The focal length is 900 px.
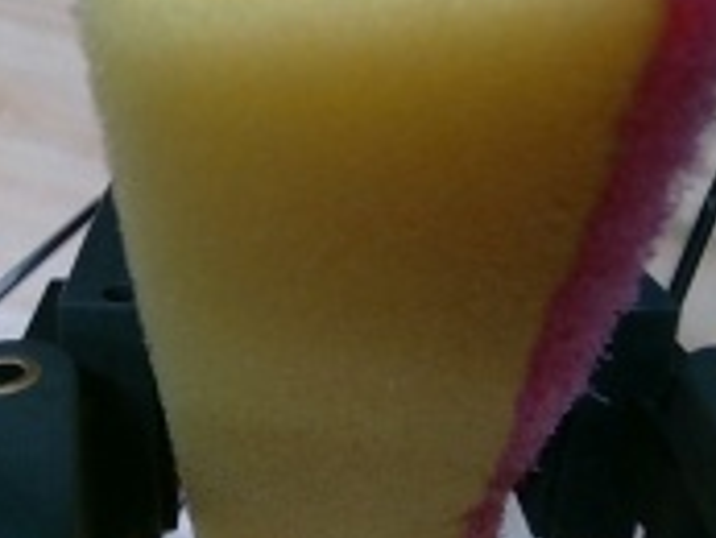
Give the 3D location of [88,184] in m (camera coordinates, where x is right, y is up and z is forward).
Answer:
(-0.089, 0.028, 0.289)

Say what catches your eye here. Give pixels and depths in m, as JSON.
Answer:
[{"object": "yellow sponge", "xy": [374, 184], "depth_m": 0.041}]

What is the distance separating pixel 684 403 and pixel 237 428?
0.124 feet

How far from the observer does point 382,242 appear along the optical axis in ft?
0.14

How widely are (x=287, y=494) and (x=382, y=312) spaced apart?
0.02m

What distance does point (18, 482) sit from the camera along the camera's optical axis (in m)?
0.06

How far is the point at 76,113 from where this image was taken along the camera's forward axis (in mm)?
311

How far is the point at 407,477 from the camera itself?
6.5 cm

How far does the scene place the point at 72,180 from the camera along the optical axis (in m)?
0.29

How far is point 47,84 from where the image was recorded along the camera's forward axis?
32.2 centimetres

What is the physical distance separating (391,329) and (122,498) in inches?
1.63

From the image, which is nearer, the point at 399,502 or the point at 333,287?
the point at 333,287

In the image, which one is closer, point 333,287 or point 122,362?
point 333,287

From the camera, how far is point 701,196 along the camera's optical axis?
29.2cm

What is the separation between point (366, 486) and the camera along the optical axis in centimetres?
6.6

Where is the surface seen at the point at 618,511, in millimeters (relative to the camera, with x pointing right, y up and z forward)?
(23, -22, 86)
